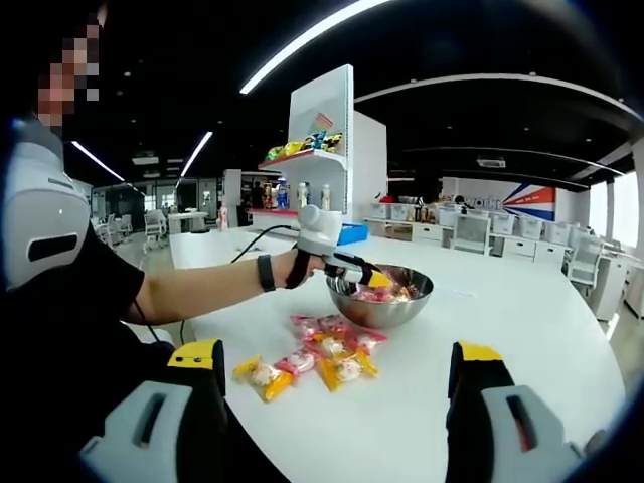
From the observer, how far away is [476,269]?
0.700m

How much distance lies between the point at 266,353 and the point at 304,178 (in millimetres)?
1426

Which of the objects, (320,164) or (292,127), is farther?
(292,127)

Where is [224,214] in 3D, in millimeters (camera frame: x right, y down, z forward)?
(-889, -229, 1601)

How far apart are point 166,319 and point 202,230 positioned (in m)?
1.591

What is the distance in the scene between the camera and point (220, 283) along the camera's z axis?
317 millimetres

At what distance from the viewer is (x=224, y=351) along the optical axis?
0.910 feet

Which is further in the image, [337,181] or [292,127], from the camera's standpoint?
[292,127]

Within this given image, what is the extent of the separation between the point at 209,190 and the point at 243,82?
5.055 meters

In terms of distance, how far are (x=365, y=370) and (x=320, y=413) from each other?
0.093m

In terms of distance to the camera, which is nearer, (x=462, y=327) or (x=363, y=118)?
(x=462, y=327)

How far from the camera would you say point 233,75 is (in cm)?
202.2

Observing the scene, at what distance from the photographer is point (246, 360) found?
0.266 meters

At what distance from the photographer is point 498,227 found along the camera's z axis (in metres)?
1.761

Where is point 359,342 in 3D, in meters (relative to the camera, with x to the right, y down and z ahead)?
(0.043, 0.155, 0.302)

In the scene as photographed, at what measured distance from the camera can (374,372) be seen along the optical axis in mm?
247

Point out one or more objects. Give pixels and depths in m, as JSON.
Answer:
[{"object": "table", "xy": [423, 367], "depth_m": 0.252}, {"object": "white shelf", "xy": [322, 171], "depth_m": 1.439}]

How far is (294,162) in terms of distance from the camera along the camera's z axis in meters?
1.360
